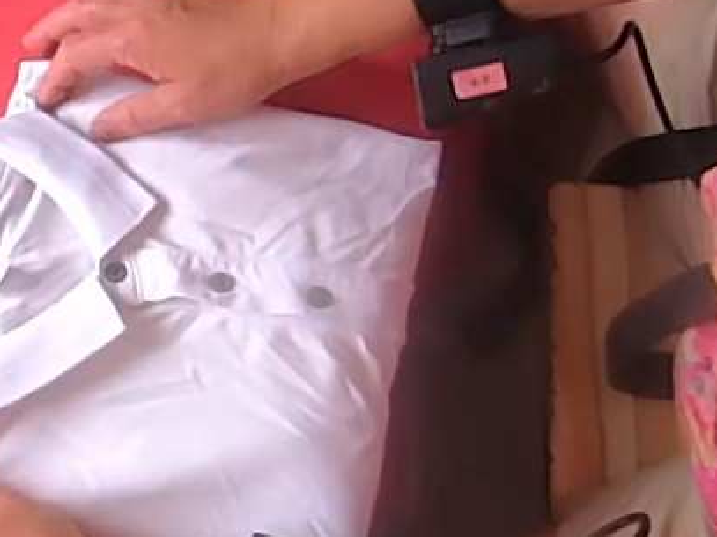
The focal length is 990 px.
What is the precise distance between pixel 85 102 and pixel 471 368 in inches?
27.47

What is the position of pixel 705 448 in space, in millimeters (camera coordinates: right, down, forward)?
(170, 88, 503)

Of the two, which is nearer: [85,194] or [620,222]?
[85,194]

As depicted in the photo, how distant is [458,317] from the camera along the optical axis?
3.742ft

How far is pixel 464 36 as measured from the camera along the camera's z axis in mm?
469

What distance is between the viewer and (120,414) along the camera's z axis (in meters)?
0.494

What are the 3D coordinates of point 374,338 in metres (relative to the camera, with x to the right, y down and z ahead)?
(0.008, 0.036, 0.510)

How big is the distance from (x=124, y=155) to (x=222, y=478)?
0.585ft

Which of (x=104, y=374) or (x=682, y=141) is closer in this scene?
(x=104, y=374)

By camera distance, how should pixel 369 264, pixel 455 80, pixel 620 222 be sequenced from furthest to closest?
pixel 620 222 → pixel 369 264 → pixel 455 80

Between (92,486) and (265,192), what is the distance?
0.173m

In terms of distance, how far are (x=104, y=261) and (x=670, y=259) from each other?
0.407 metres

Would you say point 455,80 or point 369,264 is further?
point 369,264

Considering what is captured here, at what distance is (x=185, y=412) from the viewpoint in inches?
19.45

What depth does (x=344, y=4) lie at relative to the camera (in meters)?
0.477

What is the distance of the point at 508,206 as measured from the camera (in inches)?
43.86

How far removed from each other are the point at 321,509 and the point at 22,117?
0.262 meters

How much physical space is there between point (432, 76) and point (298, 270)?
119 mm

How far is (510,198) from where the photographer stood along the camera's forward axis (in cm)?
111.0

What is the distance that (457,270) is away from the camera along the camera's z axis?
1129 mm

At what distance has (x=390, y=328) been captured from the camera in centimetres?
51.5

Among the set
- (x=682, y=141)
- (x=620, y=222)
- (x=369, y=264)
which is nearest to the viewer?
(x=369, y=264)

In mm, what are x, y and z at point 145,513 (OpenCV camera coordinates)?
(-104, 119, 481)
